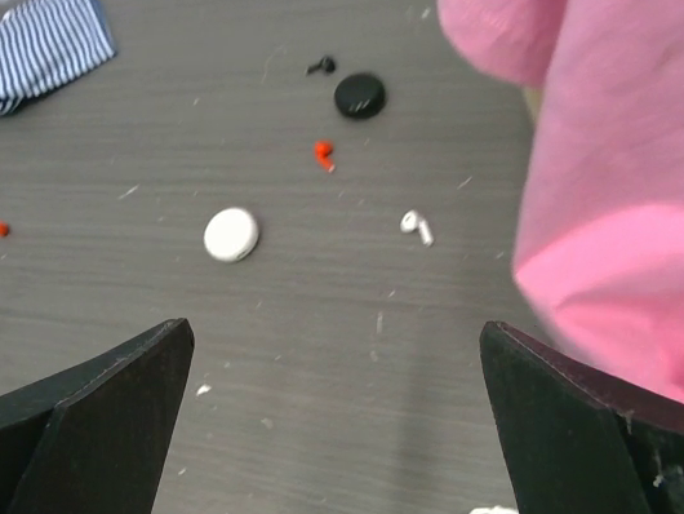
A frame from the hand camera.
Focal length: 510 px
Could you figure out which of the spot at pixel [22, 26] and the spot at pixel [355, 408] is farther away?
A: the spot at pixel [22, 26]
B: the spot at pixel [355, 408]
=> A
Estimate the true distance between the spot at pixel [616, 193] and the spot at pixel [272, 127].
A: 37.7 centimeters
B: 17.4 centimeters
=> A
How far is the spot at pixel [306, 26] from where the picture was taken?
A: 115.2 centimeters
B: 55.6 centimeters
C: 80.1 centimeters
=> B
